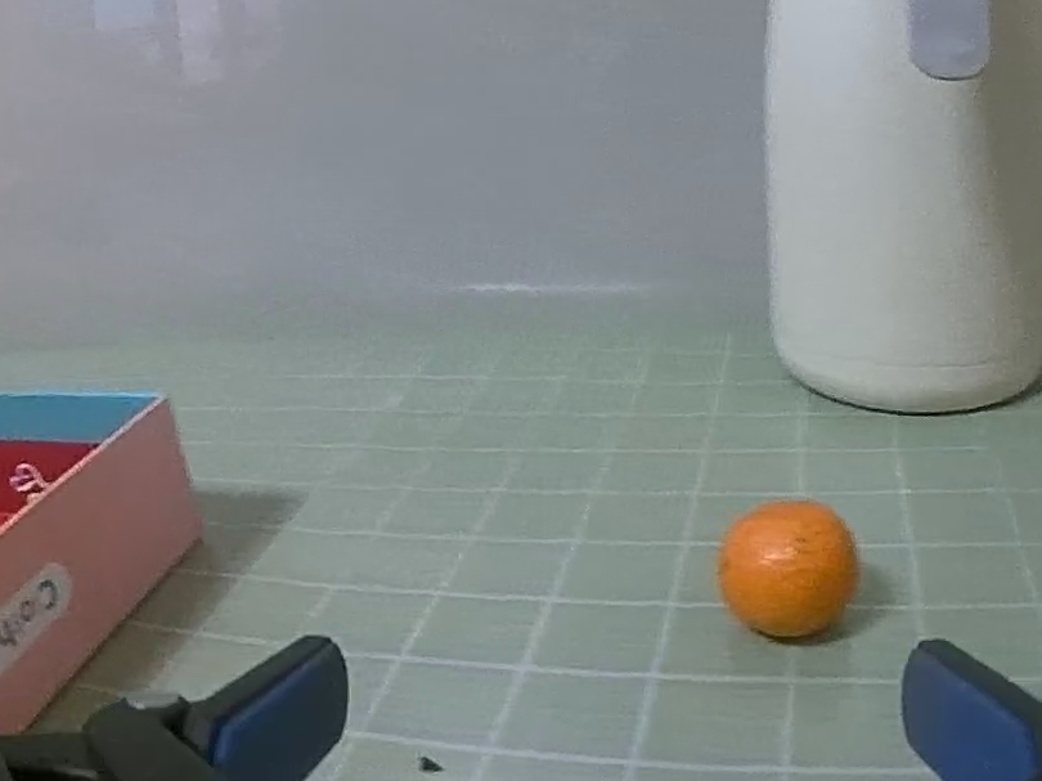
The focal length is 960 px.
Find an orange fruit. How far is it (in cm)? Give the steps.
Location: (790, 557)
Endpoints: (718, 569), (857, 569)
Apparent size = 857 - 718 = 139 px
Physical size: about 3.7 cm
Depth = focal length * physical size / apparent size = 960 * 3.7 / 139 = 25.6 cm
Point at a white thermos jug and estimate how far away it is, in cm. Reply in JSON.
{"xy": [868, 185], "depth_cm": 34.3}
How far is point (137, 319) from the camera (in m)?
0.595
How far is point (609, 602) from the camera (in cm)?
28.1
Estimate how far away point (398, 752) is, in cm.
22.7
